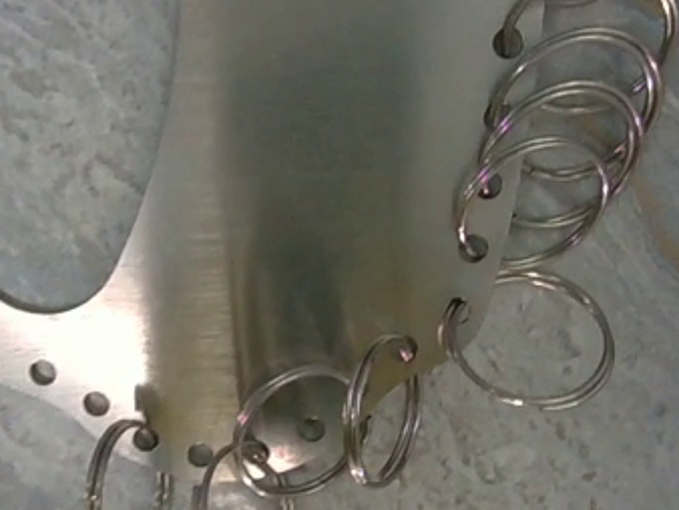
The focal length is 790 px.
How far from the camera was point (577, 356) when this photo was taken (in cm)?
12.7

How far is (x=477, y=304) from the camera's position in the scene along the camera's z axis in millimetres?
124

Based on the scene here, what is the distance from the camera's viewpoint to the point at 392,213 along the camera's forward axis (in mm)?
120

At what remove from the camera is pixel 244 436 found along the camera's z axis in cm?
12.5

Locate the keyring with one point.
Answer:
(248, 412)

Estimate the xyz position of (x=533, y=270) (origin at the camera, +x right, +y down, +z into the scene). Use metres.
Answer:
(0.029, 0.003, 0.124)

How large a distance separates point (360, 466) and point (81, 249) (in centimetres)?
5.6

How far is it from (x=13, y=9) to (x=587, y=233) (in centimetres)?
9.1

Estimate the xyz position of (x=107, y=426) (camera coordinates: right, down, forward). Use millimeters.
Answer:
(-38, 28, 123)

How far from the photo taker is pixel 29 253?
11.7 centimetres

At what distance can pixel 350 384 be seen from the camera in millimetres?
123

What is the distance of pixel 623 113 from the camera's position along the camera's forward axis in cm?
11.8

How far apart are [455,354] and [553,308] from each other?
0.055 feet

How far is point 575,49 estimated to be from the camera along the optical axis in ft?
0.389
